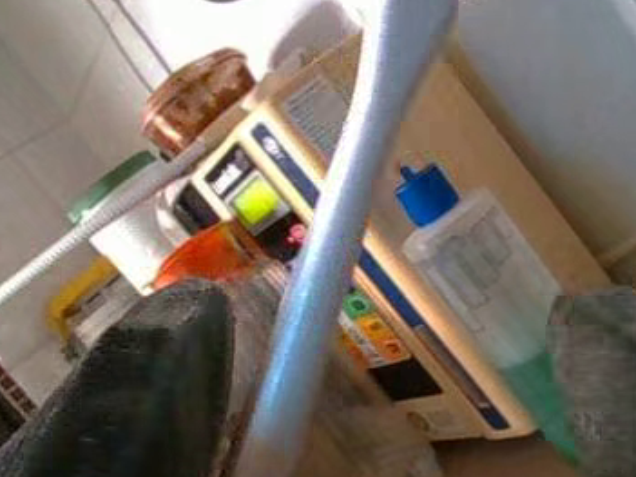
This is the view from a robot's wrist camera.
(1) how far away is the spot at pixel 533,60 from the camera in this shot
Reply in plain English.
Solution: 52 cm.
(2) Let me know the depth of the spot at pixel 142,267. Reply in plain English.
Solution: It's roughly 74 cm from the lens.
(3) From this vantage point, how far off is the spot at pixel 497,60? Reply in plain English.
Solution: 54 cm, roughly.
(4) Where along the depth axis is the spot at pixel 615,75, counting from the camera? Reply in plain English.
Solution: Looks like 48 cm.
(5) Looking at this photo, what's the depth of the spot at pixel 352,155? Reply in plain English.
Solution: Looks like 9 cm.
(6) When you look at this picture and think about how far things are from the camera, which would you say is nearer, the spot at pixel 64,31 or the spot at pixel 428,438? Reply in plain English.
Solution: The spot at pixel 428,438 is closer to the camera.
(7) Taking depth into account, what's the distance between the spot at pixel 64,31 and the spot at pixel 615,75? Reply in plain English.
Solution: Close to 69 cm.
